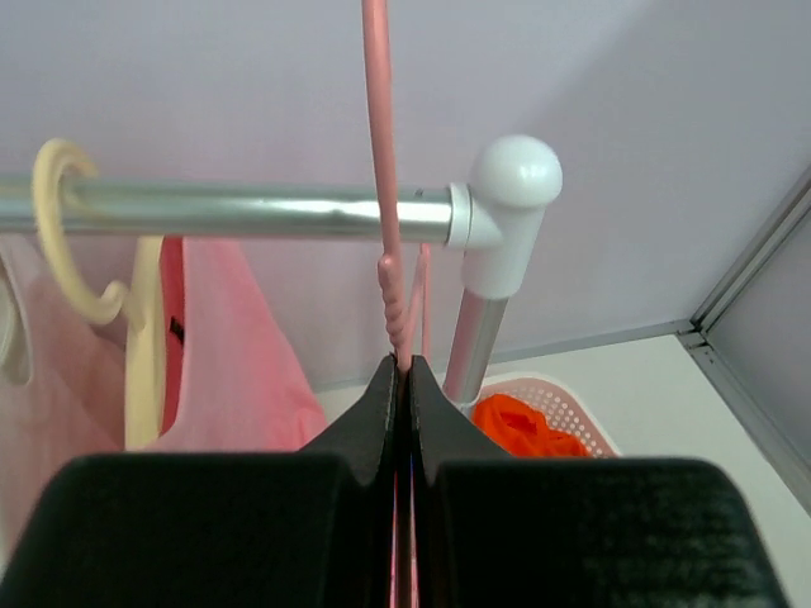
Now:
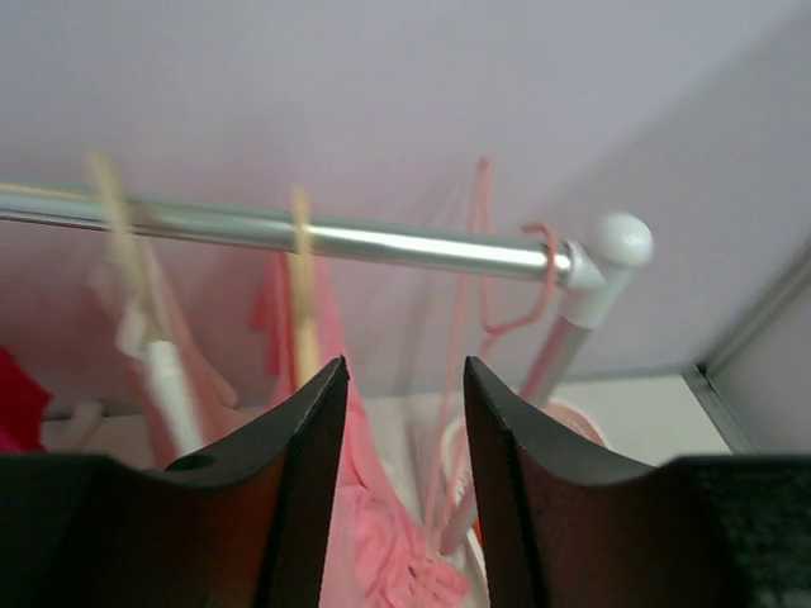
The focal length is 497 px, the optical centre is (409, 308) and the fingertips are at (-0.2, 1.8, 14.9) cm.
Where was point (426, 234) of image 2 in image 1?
[253, 192]
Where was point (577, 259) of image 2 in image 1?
[456, 206]
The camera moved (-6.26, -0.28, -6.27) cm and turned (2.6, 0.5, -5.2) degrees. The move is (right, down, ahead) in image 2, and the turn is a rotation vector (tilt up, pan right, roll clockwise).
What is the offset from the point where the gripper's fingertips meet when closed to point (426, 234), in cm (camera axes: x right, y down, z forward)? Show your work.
Same point in image 1: (253, 192)
Lens distortion: small
Without the rotation = (253, 192) rotated by (-2.6, -0.5, 5.2) degrees = (260, 202)
Parallax in x = 260 - 426 = -166 px
Pixels from centre = 260 - 409 = -149 px
Depth = (focal length × move right - pixels from centre × move ahead) / parallax = (497 × (-6.26) - (-149) × (-6.27)) / (-166) = (-3111.22 - 934.23) / (-166) = -4045.45 / (-166) = 24.4 cm
Right of the camera = (x - centre x) × depth / focal length = (426 - 409) × 24.4 / 497 = 0.8 cm
Down from the camera = (y - centre y) × depth / focal length = (234 - 308) × 24.4 / 497 = -3.6 cm
Offset = (right, down, depth) - fingertips = (0.8, -3.6, 24.4) - (-0.2, 1.8, 14.9) = (1.0, -5.4, 9.5) cm
Would the fingertips close on that exact spot? no
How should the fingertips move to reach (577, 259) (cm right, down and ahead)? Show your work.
Same point in image 1: (456, 206)
Lens distortion: small
Without the rotation = (456, 206) rotated by (-2.6, -0.5, 5.2) degrees = (459, 234)
Parallax in x = 459 - 577 = -118 px
Pixels from centre = 459 - 409 = 50 px
Depth = (focal length × move right - pixels from centre × move ahead) / parallax = (497 × (-6.26) - 50 × (-6.27)) / (-118) = (-3111.22 - (-313.5)) / (-118) = -2797.72 / (-118) = 23.7 cm
Right of the camera = (x - centre x) × depth / focal length = (577 - 409) × 23.7 / 497 = 8.0 cm
Down from the camera = (y - centre y) × depth / focal length = (259 - 308) × 23.7 / 497 = -2.3 cm
Offset = (right, down, depth) - fingertips = (8.0, -2.3, 23.7) - (-0.2, 1.8, 14.9) = (8.2, -4.1, 8.8) cm
Would the fingertips close on that exact spot? no
